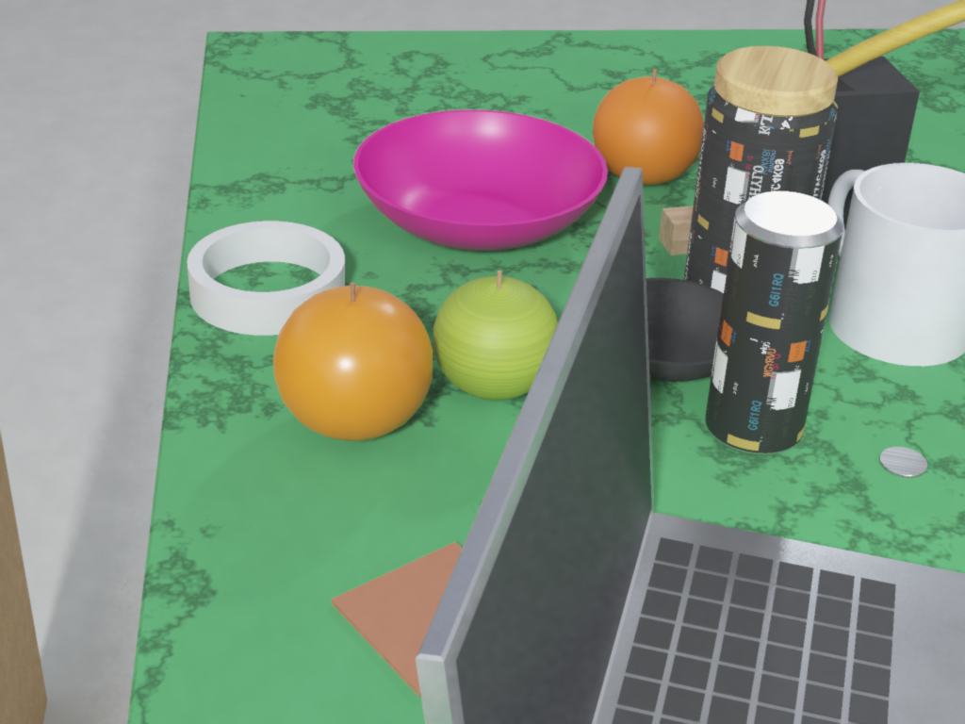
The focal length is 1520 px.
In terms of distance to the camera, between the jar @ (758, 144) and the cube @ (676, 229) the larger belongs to the cube.
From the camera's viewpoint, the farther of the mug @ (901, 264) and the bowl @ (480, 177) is the bowl.
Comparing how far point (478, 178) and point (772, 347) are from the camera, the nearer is point (772, 347).
